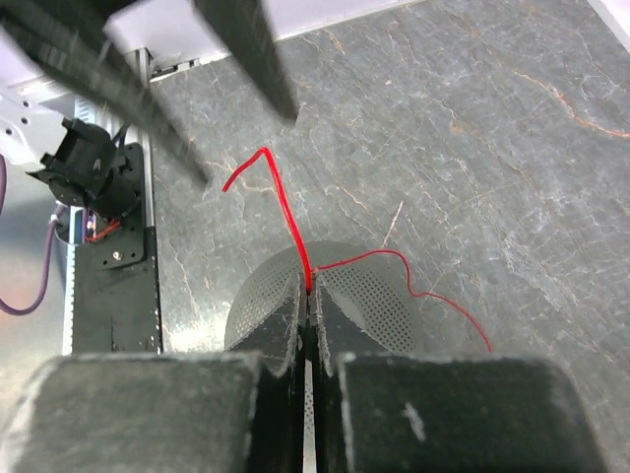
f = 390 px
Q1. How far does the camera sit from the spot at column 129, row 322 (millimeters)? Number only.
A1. 484

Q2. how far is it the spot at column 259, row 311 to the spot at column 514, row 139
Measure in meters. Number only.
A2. 0.400

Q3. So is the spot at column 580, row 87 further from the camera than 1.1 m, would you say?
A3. no

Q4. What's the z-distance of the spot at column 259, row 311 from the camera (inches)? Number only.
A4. 15.6

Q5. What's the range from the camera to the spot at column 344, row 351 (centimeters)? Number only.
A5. 8.0

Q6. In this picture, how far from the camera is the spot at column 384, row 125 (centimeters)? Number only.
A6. 54.6

